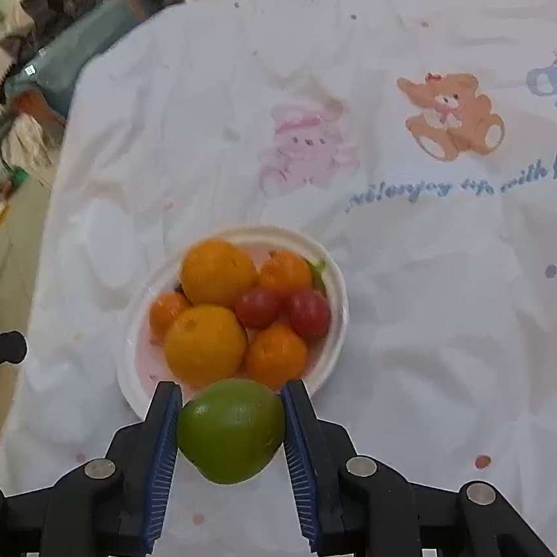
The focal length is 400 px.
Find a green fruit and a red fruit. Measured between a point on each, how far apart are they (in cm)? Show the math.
Green fruit: pixel (230, 429), depth ≈ 10.4 cm
Red fruit: pixel (306, 306), depth ≈ 28.0 cm
Difference in the image plane ≈ 5.9 cm
Depth difference = 28.0 - 10.4 = 17.6 cm
Straight-line distance = sqrt(difference in the image plane^2 + depth difference^2) = sqrt(5.9^2 + 17.6^2) = 18.6 cm
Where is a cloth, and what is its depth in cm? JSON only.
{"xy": [545, 244], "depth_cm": 22.3}
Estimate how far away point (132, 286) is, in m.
0.40
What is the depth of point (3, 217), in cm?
224.6
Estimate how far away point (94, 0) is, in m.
0.71
